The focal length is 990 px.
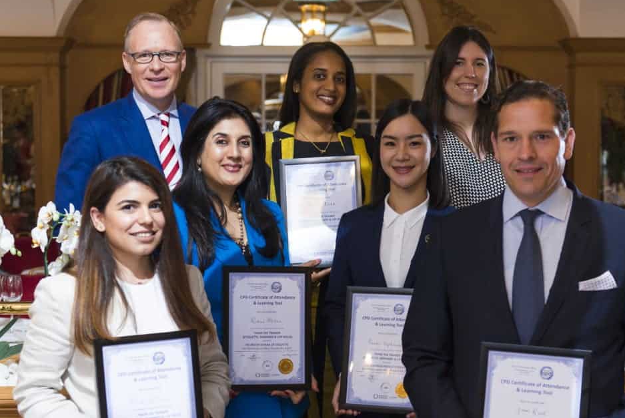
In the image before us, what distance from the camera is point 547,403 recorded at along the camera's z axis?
80.1 inches

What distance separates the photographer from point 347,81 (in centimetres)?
358

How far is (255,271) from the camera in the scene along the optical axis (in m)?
2.82

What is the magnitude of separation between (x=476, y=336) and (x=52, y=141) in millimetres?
6972

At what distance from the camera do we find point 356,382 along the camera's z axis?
9.41 ft

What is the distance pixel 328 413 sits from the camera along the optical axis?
132 inches

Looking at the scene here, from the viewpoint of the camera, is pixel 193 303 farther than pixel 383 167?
No

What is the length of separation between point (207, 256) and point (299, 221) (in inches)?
23.8

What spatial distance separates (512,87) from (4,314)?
203 cm

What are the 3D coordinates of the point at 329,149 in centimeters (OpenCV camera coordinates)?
(6, -21, 354)

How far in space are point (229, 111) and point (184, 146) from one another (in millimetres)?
172

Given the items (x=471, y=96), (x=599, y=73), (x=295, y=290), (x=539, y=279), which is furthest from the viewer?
(x=599, y=73)

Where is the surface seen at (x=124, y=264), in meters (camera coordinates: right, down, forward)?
(-0.47, 0.14, 2.47)

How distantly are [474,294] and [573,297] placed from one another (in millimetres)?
218

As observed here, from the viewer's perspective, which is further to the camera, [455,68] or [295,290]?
[455,68]

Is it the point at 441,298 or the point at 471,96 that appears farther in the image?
the point at 471,96

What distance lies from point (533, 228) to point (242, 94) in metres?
7.20

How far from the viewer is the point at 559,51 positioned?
8928 mm

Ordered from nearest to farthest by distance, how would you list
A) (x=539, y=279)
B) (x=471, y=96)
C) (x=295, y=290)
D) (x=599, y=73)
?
(x=539, y=279) → (x=295, y=290) → (x=471, y=96) → (x=599, y=73)

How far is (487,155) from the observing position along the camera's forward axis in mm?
3330

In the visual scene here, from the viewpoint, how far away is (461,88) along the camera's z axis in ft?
11.1

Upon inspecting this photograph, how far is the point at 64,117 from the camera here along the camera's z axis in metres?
8.76

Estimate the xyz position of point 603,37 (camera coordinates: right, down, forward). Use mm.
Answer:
(2567, -1510, 8688)
